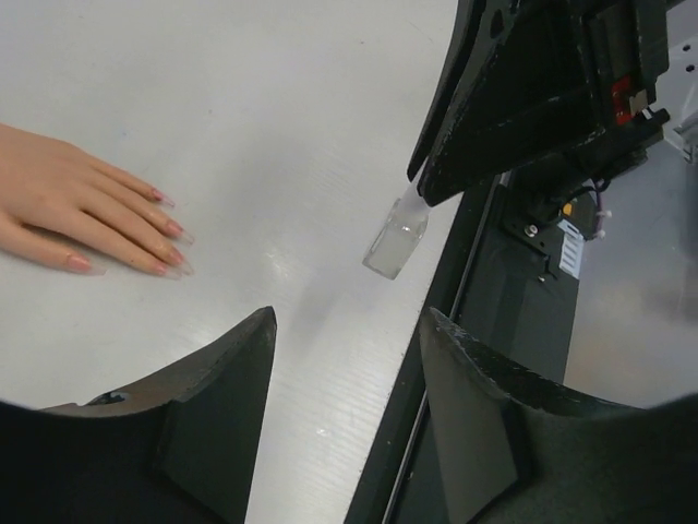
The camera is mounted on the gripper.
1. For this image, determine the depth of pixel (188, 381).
about 8.5 cm
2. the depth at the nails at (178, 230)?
about 33.3 cm
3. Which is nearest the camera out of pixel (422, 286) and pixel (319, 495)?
pixel (319, 495)
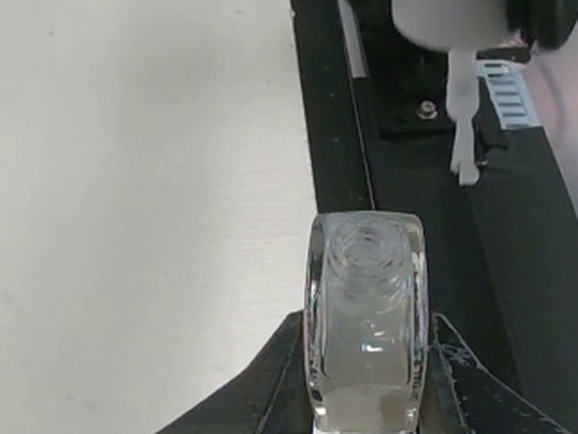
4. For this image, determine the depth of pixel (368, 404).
about 12.3 cm
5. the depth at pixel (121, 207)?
about 46.7 cm
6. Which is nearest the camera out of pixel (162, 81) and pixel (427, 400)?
pixel (427, 400)
